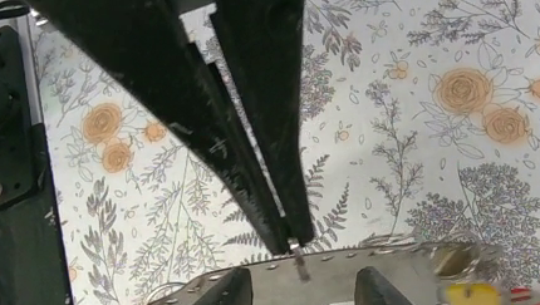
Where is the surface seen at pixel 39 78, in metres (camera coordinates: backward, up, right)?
(-0.539, 0.069, -0.217)

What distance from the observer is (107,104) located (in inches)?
19.59

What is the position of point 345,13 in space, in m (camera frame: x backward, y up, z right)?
(-0.461, 0.114, 0.064)

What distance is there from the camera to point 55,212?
46.5cm

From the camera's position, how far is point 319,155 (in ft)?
1.34

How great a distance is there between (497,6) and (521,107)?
90 millimetres

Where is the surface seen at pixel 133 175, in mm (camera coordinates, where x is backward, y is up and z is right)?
(-455, -19, -111)

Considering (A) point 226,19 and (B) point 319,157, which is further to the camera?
(B) point 319,157

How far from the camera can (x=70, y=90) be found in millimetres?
519

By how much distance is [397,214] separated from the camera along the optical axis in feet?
1.21

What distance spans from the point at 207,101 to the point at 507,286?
10.93 inches

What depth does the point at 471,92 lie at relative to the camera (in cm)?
39.4

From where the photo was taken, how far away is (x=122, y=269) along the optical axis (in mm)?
419

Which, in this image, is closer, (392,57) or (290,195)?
(290,195)

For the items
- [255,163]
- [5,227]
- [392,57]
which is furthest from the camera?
[5,227]

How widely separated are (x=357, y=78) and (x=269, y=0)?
0.33 metres

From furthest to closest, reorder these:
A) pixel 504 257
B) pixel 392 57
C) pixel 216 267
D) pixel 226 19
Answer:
pixel 392 57, pixel 216 267, pixel 504 257, pixel 226 19

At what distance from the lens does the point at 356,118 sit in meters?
0.41

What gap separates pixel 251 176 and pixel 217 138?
0.02 m

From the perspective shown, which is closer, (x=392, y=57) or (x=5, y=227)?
(x=392, y=57)

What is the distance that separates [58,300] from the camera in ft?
1.39

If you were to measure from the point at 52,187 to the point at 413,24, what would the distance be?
331 mm

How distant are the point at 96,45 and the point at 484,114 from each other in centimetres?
33.4
